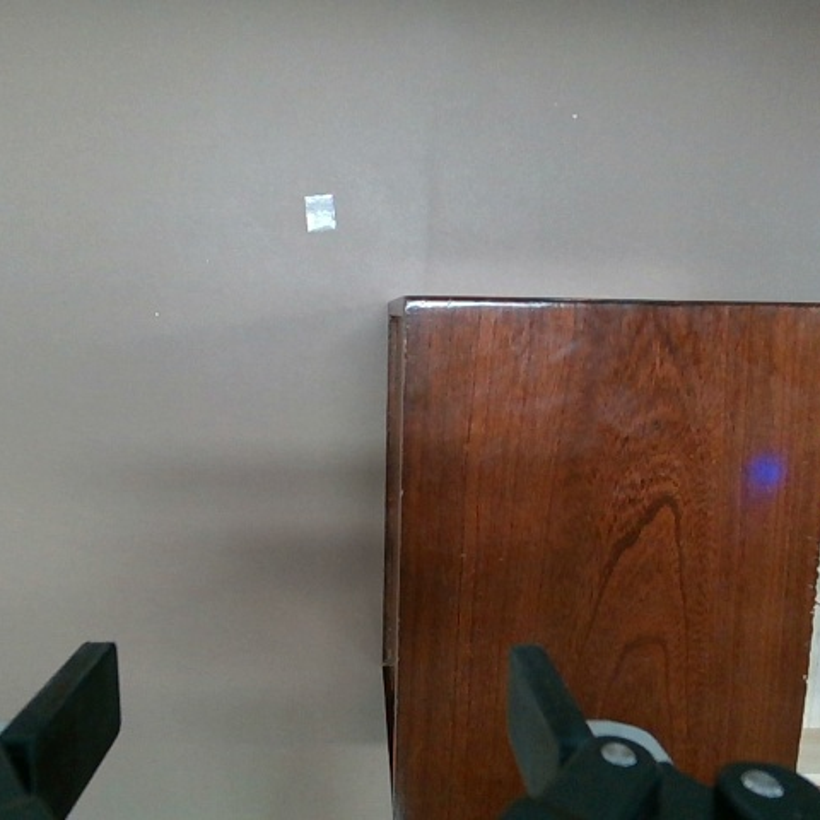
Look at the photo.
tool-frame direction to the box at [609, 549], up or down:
Down.
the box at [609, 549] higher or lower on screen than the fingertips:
Higher.
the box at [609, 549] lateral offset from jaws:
15.9 centimetres right.
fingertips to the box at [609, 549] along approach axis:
22.6 centimetres.
